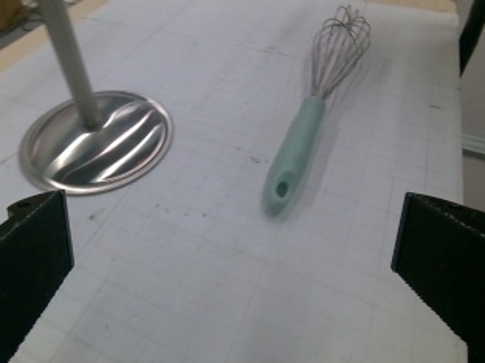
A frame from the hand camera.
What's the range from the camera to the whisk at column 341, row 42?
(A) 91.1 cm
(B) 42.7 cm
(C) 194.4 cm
B
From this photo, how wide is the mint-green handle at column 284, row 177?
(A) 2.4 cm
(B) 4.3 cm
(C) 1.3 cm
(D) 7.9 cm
A
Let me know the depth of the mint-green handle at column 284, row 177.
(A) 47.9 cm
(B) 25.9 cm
B
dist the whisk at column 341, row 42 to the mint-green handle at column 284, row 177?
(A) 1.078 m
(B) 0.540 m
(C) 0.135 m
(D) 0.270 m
D
